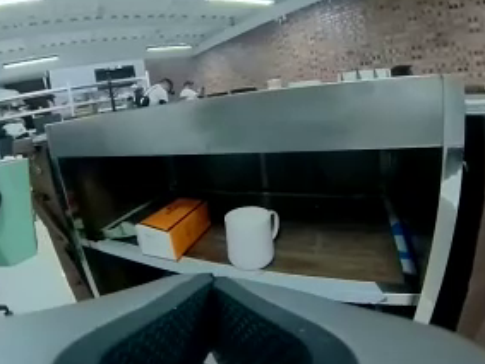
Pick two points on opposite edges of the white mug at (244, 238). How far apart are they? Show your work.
Real size ≈ 8.8 cm
Endpoints: (225, 238), (275, 238)
Size in the image = 275 − 225 = 50 px
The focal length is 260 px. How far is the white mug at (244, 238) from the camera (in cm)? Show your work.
Distance = focal length × real size ÷ size in the image = 260 × 8.8 ÷ 50 = 45.8 cm
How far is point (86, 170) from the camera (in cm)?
63.2
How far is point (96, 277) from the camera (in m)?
0.62
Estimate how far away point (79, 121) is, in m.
0.46
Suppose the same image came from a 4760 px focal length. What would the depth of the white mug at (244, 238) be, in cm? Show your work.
Distance = focal length × real size ÷ size in the image = 4760 × 8.8 ÷ 50 = 837.8 cm
